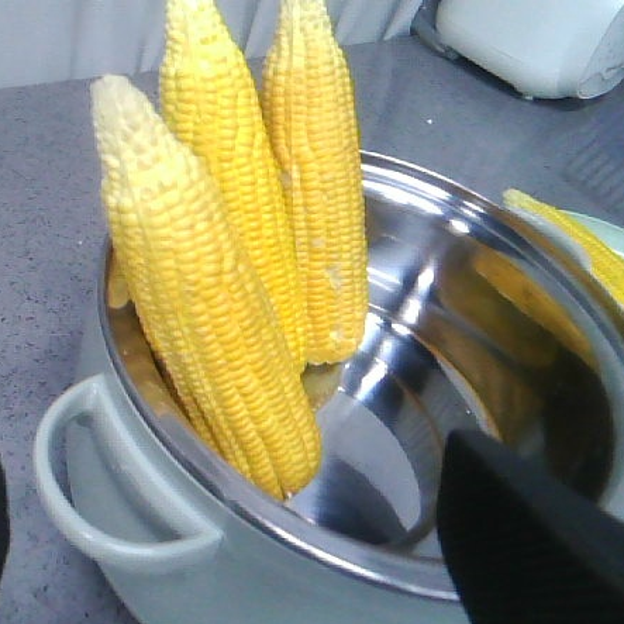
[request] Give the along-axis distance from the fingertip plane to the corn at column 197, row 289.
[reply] 12.5 cm
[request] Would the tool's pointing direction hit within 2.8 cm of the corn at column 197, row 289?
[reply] yep
